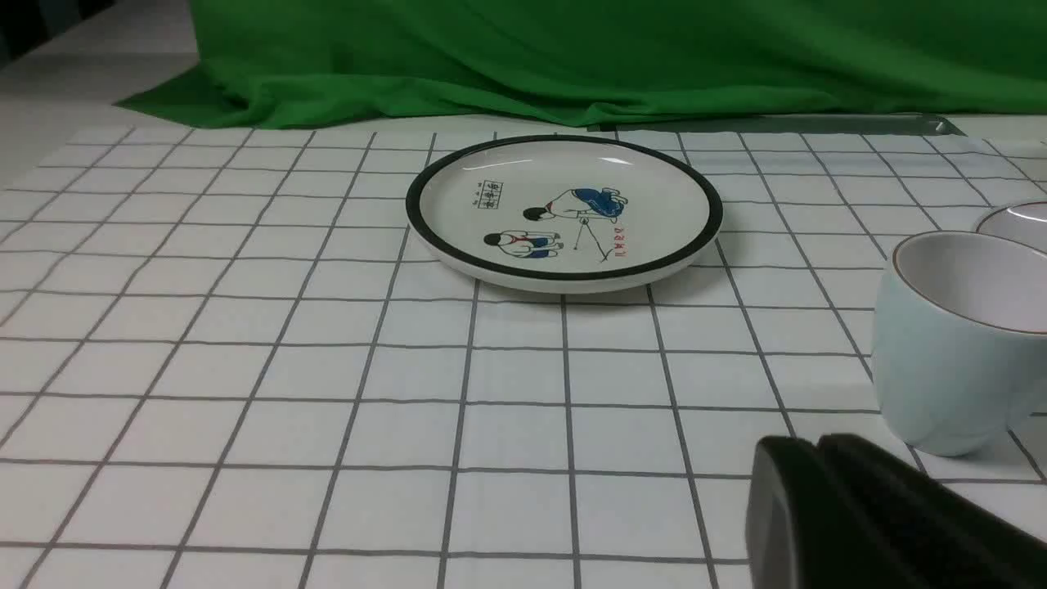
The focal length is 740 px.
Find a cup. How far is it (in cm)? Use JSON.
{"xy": [943, 340], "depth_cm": 27.2}
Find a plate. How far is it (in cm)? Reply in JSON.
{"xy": [554, 213], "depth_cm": 46.3}
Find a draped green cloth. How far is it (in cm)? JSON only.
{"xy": [311, 62], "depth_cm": 61.0}
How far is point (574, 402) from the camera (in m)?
0.33
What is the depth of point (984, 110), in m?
0.61
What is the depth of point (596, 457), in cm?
30.6
